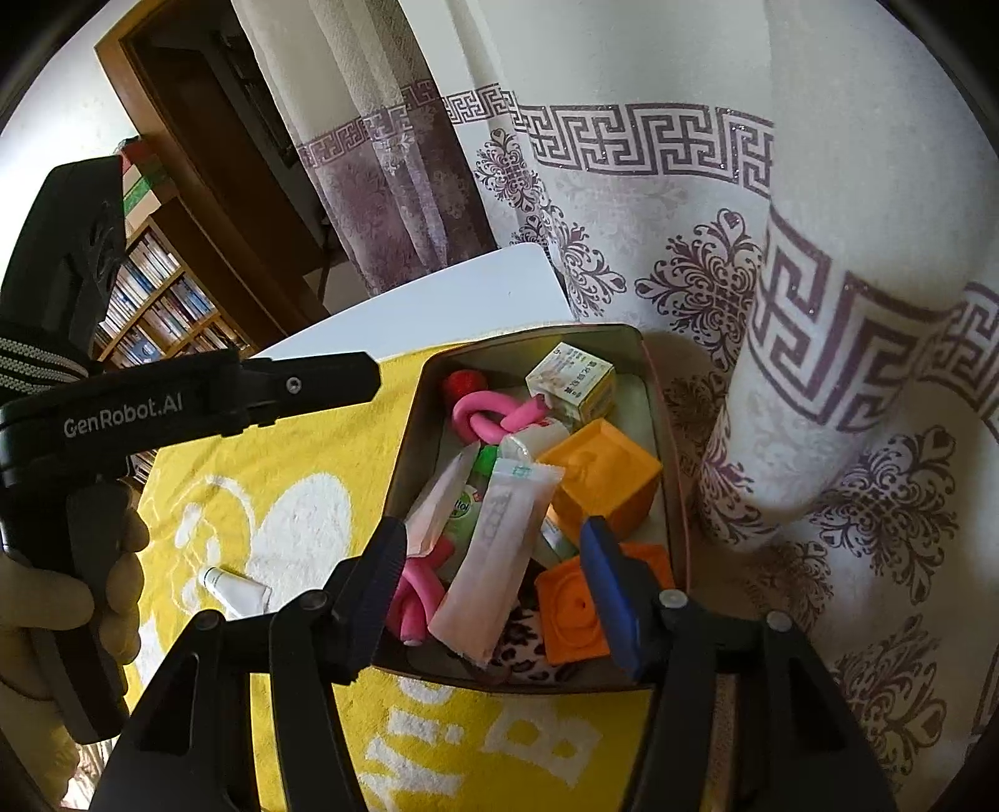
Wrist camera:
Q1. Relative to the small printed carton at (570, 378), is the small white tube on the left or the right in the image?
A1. left

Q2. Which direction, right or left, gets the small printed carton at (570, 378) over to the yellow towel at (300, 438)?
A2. left

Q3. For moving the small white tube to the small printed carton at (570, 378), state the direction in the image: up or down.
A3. up

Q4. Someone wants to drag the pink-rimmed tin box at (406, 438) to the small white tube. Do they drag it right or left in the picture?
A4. left

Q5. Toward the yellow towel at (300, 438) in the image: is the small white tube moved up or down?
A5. up

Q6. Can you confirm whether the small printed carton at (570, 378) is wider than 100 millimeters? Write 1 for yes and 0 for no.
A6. 0

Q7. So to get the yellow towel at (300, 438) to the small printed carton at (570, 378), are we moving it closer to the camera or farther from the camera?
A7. closer

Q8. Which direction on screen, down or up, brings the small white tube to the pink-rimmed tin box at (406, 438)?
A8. up

